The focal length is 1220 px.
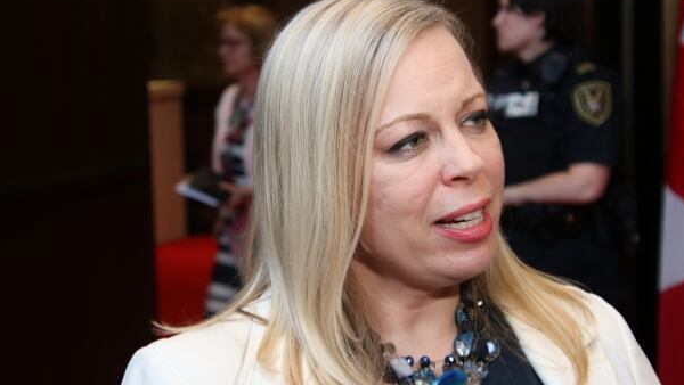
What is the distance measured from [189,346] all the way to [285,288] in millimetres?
142

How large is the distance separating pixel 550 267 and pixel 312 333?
1.97 m

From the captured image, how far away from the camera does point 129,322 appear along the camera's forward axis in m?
4.40

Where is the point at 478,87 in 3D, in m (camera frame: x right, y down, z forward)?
(0.17, -0.13, 1.49)

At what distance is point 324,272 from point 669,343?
1876mm

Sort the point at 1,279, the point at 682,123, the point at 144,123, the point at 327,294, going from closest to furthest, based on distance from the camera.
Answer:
the point at 327,294
the point at 682,123
the point at 1,279
the point at 144,123

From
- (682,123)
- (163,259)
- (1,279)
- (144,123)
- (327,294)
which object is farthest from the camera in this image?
(163,259)

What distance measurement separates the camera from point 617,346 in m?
1.64

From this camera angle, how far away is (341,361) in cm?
147

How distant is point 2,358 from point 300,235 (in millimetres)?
2539

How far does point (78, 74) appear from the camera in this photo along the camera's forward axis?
4104 millimetres

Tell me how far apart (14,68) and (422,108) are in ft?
8.55

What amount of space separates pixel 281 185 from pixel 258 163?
58 millimetres

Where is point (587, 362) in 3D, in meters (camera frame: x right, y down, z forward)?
(0.32, 0.22, 1.59)

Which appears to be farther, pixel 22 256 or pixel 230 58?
pixel 230 58

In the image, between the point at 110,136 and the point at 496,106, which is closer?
the point at 496,106

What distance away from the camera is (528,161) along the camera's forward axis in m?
3.40

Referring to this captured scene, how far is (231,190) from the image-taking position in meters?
4.53

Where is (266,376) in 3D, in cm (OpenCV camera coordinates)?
(-9, 22, 145)

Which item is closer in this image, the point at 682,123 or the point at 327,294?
the point at 327,294

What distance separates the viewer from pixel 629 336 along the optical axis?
167 cm

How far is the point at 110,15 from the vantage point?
4290 millimetres

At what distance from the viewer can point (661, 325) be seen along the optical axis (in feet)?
10.4
